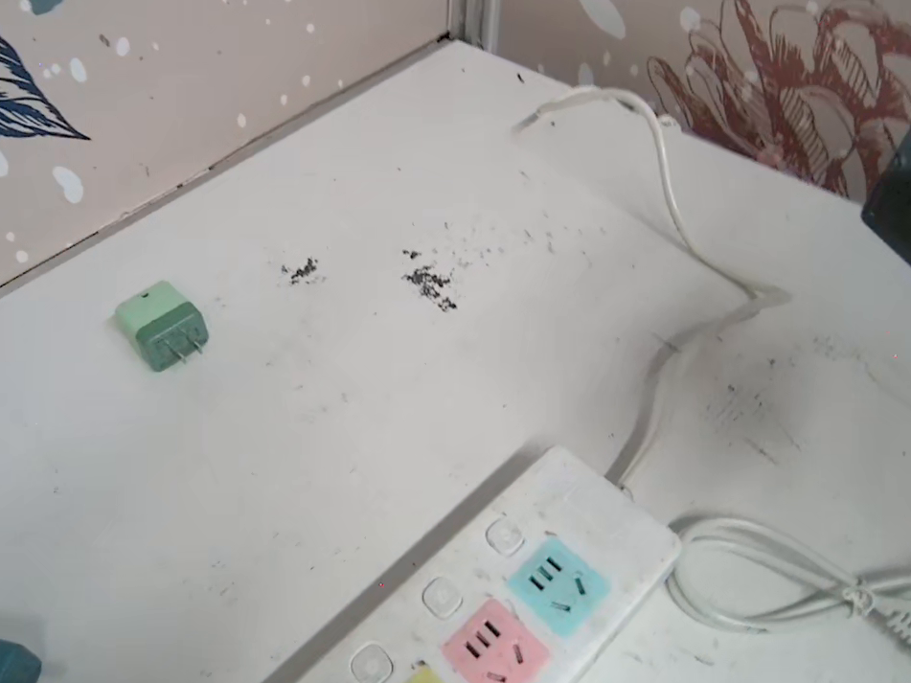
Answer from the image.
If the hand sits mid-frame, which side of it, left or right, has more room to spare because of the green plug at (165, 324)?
right

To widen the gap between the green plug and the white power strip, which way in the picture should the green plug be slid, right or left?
left

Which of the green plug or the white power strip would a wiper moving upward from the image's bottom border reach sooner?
the white power strip

